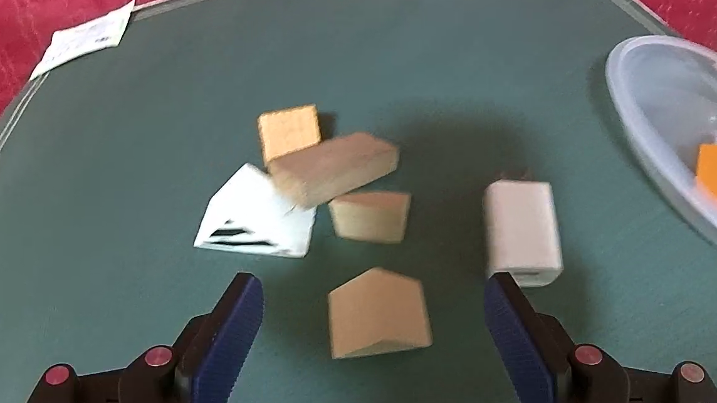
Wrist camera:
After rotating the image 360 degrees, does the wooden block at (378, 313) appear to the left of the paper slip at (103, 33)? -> no
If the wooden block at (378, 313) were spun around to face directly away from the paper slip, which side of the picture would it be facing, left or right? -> right
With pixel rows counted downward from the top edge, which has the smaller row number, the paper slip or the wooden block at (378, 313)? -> the paper slip
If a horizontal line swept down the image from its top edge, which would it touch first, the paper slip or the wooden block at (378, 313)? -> the paper slip
